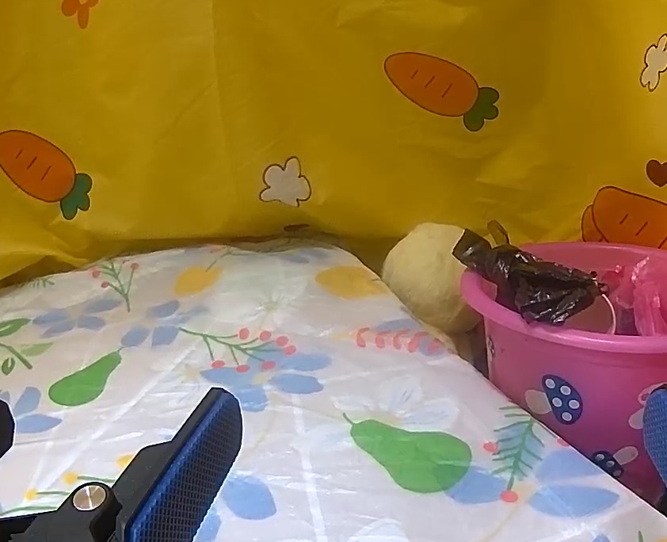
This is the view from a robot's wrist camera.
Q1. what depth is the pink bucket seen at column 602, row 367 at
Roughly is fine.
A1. Roughly 26 centimeters.

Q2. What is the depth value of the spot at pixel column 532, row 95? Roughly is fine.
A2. 63 centimeters.

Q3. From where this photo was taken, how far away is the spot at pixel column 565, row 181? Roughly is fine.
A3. The camera is 62 centimeters from the spot at pixel column 565, row 181.

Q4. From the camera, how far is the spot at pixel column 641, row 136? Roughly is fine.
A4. It's 47 centimeters away.

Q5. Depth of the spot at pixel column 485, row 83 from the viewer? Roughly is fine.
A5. Approximately 63 centimeters.

